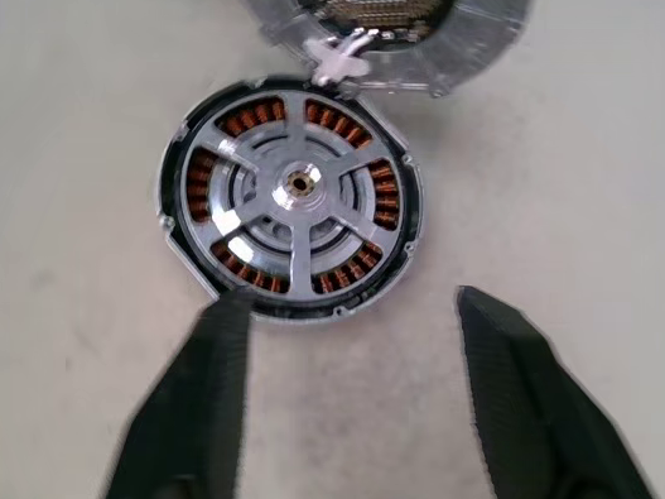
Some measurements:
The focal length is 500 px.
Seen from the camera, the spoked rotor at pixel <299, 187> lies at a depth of 173 mm.
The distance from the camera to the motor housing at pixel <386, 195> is 179 mm.
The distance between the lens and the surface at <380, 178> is 179 mm.
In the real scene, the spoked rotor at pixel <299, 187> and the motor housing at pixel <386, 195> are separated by 31 mm, point to point.
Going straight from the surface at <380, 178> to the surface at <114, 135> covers 99 mm.
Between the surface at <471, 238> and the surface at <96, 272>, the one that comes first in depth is the surface at <96, 272>.
